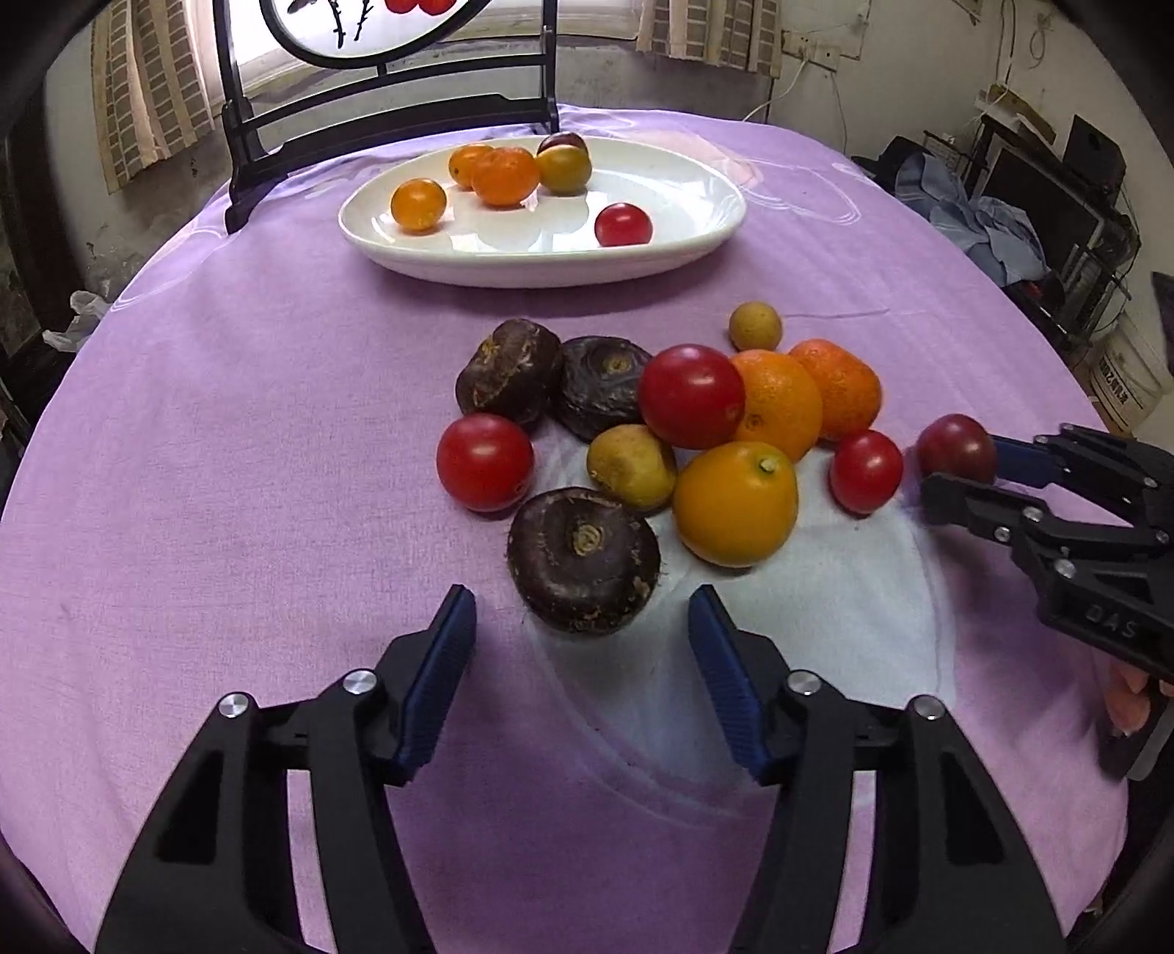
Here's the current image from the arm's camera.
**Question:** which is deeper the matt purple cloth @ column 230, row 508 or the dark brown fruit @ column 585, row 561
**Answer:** matt purple cloth

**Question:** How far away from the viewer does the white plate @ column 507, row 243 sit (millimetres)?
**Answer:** 231

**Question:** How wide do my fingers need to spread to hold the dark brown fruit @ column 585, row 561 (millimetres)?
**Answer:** 40

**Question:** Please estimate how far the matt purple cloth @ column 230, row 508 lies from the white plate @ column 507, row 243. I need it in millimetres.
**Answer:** 199

